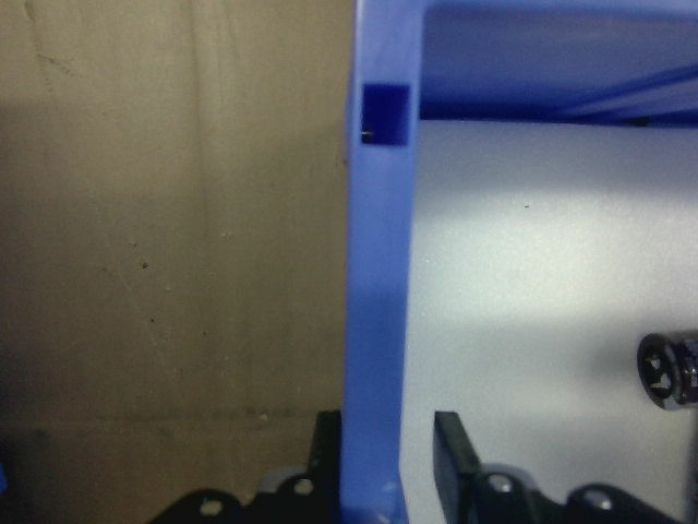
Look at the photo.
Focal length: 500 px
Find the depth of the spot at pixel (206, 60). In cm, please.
20.3 cm.
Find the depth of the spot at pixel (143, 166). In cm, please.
21.0 cm.
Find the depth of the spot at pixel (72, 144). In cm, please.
20.8 cm.
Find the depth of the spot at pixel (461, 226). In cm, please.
22.0 cm.
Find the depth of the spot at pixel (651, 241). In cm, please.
22.4 cm.
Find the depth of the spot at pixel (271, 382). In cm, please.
22.9 cm.
